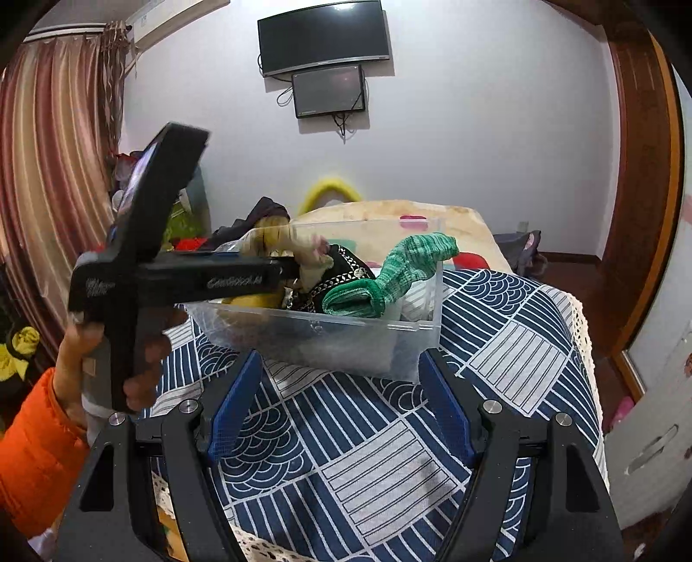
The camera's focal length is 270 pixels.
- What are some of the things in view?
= Clear bin, fabric items, wall screen, curtain, handheld gripper
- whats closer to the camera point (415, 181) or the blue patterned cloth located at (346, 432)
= blue patterned cloth located at (346, 432)
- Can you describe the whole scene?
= A clear plastic bin full of fabric items sits on a table covered with a navy and white patterned cloth. A person in an orange sleeve holds a black gripper device next to it. Behind are a pale wall with a dark screen mounted high up, a striped curtain on the left and a wooden door frame on the right.
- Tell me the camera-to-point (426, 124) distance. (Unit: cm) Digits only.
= 125.8
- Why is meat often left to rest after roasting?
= Resting helps the meat keep its juices when it is cut.
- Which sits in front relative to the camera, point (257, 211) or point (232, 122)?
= point (257, 211)
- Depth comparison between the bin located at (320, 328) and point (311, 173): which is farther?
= point (311, 173)
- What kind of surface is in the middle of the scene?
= A table with a patterned cloth
